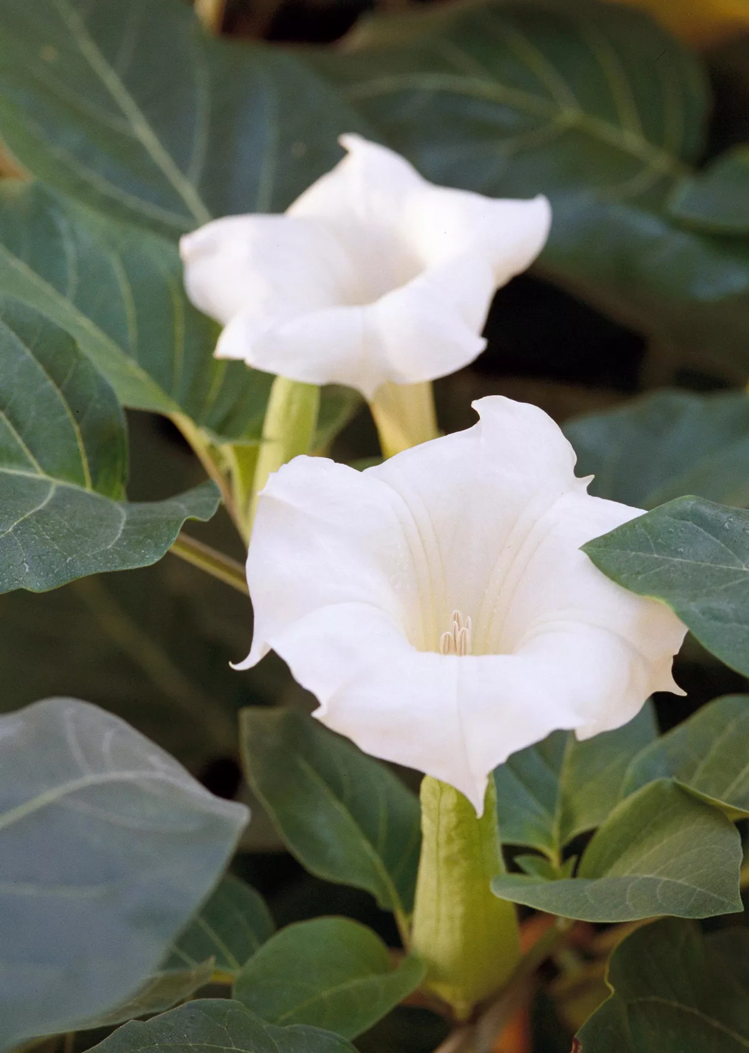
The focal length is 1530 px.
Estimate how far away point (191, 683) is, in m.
0.580
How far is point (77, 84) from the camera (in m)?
0.498
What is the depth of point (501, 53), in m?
0.593
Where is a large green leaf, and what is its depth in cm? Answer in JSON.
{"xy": [333, 805], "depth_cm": 40.4}
